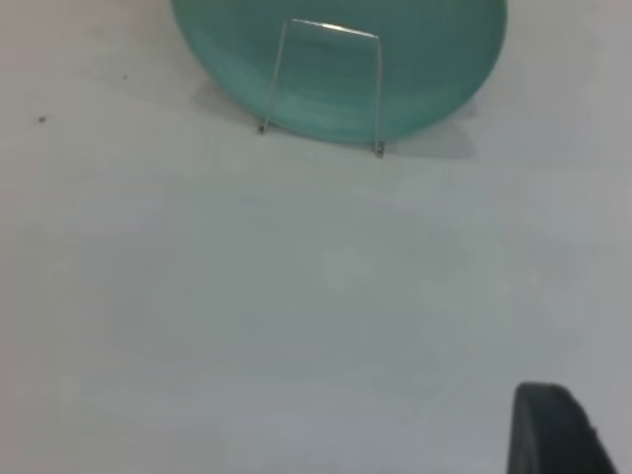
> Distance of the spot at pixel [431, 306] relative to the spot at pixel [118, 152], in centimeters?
23.6 centimeters.
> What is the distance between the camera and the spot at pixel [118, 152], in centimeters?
53.0 centimeters.
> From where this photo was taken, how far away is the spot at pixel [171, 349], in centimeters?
45.3 centimeters.
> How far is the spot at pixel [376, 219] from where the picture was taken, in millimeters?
512 millimeters.
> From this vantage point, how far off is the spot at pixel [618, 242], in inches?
20.3 inches.
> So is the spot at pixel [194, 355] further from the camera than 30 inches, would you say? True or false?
False.
